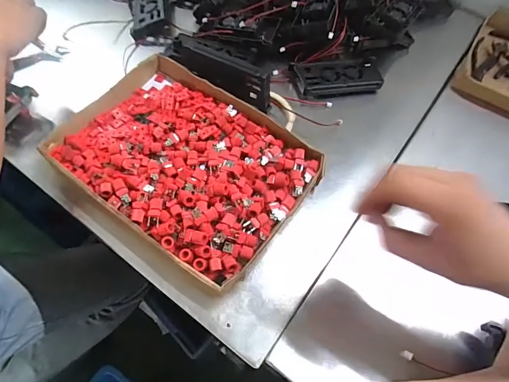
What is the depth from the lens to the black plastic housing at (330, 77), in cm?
56.8
